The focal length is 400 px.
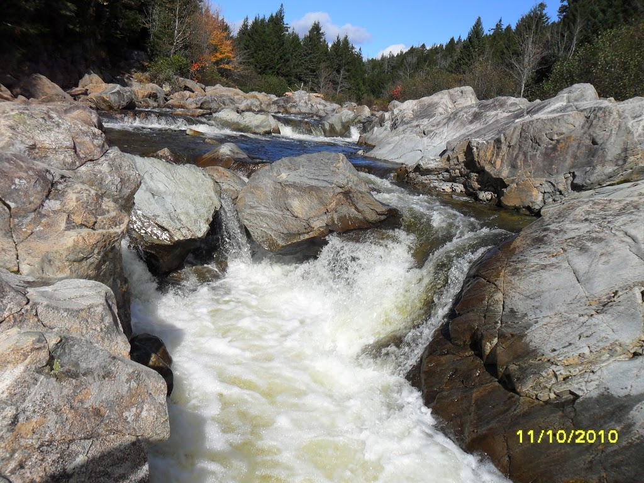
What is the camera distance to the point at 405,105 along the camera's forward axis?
18.2 meters

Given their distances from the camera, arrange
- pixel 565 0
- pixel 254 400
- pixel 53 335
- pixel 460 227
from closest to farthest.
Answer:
pixel 53 335 → pixel 254 400 → pixel 460 227 → pixel 565 0

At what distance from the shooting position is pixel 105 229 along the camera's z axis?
3838mm

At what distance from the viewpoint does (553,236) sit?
5059mm

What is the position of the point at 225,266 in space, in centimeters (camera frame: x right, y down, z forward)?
(-186, 48, 764)

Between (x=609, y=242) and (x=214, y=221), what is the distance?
6153mm

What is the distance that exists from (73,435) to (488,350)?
400 cm

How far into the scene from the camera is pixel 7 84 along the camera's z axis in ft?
53.4

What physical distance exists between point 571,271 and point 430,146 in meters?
10.7

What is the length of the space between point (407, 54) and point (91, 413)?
74.3 m

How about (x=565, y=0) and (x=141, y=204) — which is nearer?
(x=141, y=204)

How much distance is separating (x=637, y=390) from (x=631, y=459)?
0.58 meters

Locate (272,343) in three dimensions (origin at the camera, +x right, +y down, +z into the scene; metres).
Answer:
(-0.72, 1.47, 5.69)

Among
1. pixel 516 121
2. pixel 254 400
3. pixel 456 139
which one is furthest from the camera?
pixel 456 139

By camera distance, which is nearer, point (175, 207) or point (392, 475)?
point (392, 475)

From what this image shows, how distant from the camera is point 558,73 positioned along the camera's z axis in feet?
67.5

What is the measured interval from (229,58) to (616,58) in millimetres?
38603

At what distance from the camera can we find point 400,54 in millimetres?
72875

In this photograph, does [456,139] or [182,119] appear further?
[182,119]

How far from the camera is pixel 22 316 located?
247 centimetres

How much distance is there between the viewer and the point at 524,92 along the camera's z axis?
2581 centimetres

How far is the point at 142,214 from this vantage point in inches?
254

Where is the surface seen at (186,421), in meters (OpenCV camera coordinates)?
(-1.42, 1.88, 4.15)
